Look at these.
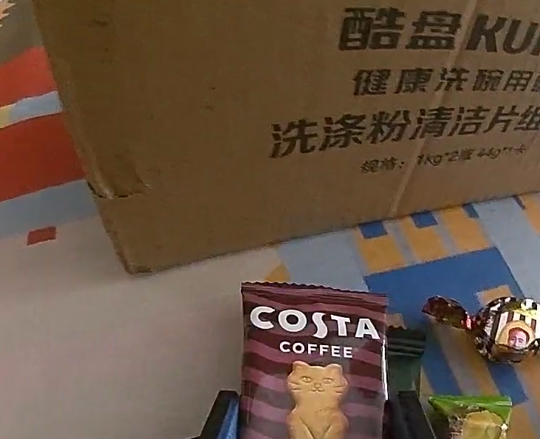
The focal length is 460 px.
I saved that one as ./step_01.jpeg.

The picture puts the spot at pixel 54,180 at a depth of 8 inches.
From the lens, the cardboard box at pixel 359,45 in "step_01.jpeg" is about 4 inches away.
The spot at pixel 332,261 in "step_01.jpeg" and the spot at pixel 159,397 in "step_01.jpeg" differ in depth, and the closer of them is the spot at pixel 159,397 in "step_01.jpeg".
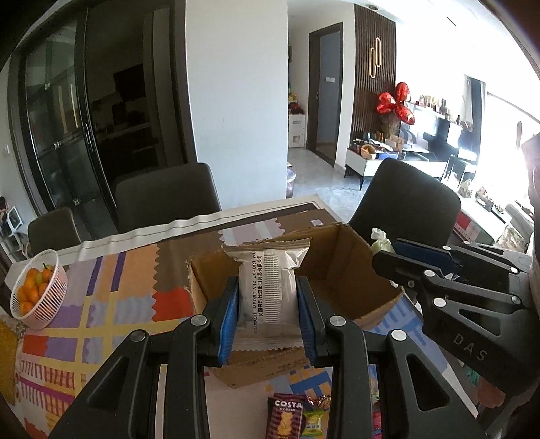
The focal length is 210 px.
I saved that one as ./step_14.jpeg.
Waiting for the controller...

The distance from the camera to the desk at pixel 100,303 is 13 inches.
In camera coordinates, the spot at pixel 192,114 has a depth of 40 inches.
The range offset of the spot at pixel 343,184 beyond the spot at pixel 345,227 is 81 inches.
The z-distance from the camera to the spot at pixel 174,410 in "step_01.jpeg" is 5 inches.
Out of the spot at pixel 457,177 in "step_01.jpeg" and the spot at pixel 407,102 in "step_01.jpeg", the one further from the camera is the spot at pixel 457,177 in "step_01.jpeg".
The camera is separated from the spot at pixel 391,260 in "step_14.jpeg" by 5 inches.
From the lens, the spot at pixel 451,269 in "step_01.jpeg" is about 6 inches away.
